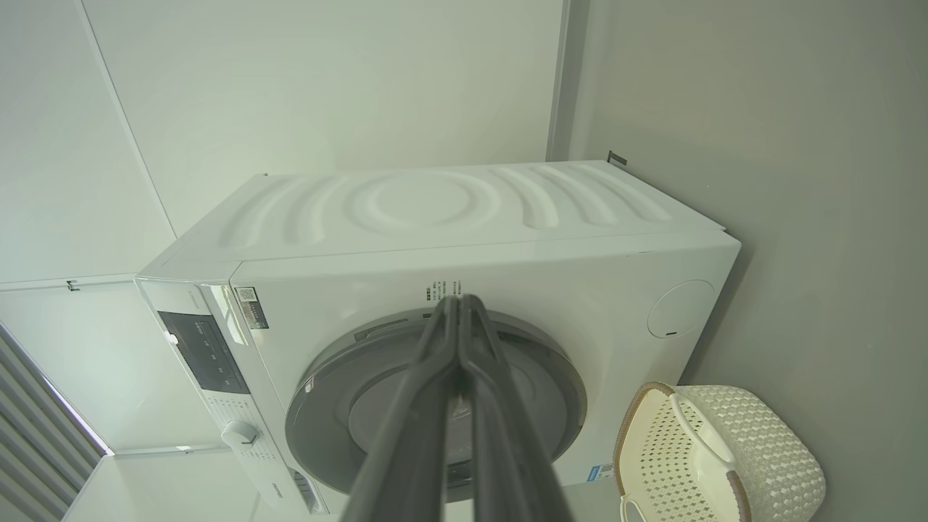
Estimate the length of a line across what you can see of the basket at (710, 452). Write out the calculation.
Actual span ≈ 28.1 cm
Opposite edges: (615, 452), (808, 452)
Span in the image = 808 - 615 = 193 px
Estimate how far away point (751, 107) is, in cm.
48.3
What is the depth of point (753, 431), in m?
0.436
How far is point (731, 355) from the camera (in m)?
0.547
